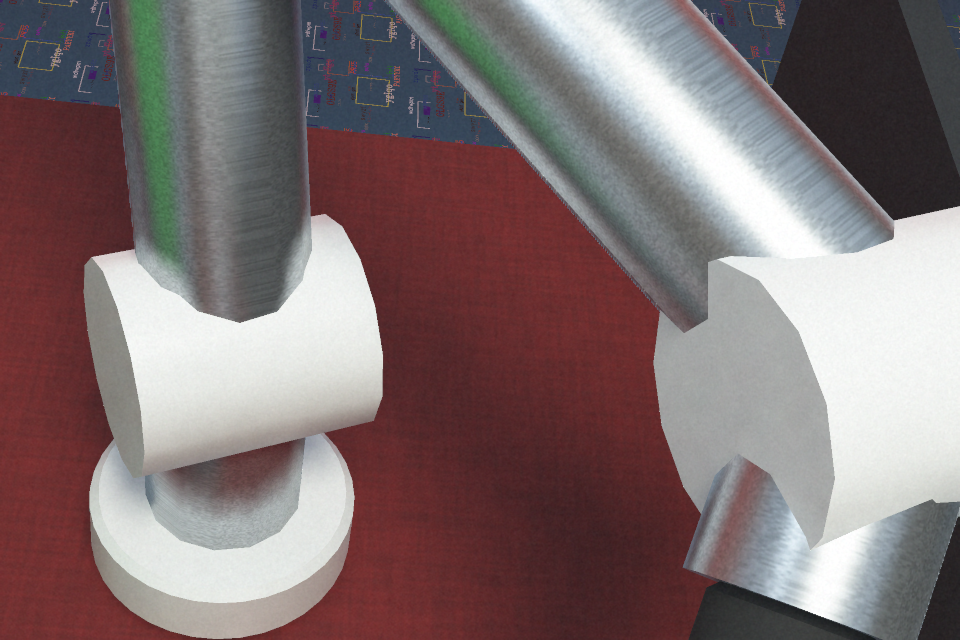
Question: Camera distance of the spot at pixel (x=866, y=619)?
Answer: 41.8 cm.

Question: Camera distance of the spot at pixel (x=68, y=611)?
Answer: 68.2 cm.

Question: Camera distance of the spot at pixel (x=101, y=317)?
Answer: 61.4 cm.

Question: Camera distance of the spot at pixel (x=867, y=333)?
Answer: 40.9 cm.

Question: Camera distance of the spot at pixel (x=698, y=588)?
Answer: 73.9 cm.

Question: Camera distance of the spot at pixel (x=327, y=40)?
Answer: 252.0 cm.

